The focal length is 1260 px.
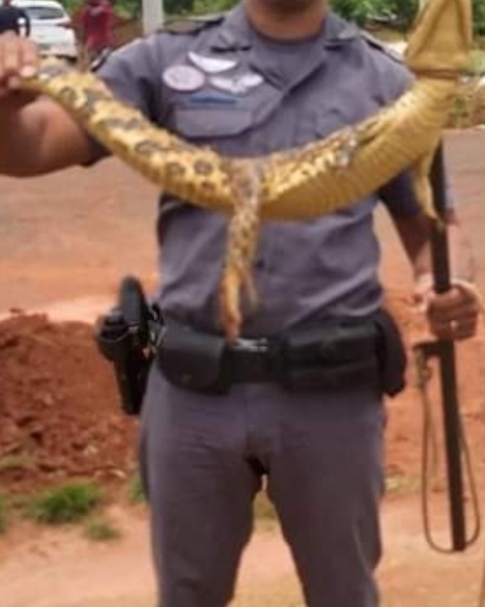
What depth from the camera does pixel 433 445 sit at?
4744 millimetres

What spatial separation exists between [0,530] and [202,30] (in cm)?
281

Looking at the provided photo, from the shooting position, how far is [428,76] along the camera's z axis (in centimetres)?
192

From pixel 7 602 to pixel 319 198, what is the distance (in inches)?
103

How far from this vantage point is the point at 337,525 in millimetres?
2388

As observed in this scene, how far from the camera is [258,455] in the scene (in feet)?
7.68

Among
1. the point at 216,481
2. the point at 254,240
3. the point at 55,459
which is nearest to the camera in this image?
the point at 254,240

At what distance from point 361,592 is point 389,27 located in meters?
22.0

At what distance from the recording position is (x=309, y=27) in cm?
231

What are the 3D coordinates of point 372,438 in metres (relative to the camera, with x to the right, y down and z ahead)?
(0.25, 0.26, 2.39)

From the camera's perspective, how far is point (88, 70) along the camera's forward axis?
7.28ft

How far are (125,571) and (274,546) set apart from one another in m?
0.51

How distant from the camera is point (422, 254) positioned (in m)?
2.49

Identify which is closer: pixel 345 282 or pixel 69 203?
pixel 345 282

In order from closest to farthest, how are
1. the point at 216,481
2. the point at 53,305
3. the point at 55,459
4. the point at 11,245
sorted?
the point at 216,481 < the point at 55,459 < the point at 53,305 < the point at 11,245

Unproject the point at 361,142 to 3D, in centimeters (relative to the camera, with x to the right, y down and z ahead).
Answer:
(19, -25, 195)

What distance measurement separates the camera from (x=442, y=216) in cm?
224

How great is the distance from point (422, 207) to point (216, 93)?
1.39ft

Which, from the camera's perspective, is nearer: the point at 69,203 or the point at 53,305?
the point at 53,305

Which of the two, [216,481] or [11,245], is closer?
[216,481]

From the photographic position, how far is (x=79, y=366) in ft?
18.7

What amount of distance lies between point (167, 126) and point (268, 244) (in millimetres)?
293

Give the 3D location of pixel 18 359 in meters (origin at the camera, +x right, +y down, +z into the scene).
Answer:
(-1.00, 0.25, 5.70)
